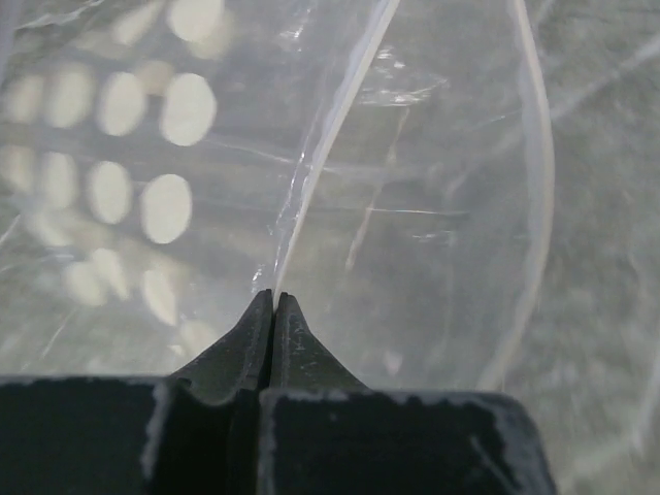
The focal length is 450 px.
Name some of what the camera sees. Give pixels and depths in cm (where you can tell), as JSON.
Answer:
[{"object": "clear zip-top bag", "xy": [120, 206]}, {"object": "zipper", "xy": [331, 124], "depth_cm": 28.4}]

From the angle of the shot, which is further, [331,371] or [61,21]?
[61,21]

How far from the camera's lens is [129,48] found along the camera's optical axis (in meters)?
0.294

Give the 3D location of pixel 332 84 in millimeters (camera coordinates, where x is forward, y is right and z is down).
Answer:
(284, 1, -104)

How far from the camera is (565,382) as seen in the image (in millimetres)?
276

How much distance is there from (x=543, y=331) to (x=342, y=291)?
123 mm

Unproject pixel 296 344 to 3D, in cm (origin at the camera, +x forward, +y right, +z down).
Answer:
(9.7, -0.7, 2.1)

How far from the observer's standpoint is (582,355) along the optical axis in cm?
27.5

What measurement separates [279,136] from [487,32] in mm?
141

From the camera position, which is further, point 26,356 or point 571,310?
point 26,356

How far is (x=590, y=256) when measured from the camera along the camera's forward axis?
27.4 centimetres

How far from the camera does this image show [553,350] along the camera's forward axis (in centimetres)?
27.6

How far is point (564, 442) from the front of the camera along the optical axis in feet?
0.905

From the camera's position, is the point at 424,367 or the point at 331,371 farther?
the point at 424,367

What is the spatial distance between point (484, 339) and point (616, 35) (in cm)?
19.6

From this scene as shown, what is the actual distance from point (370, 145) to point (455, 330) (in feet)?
0.413

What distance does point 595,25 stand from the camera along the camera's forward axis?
0.273 metres

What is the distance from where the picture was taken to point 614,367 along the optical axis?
0.897 feet
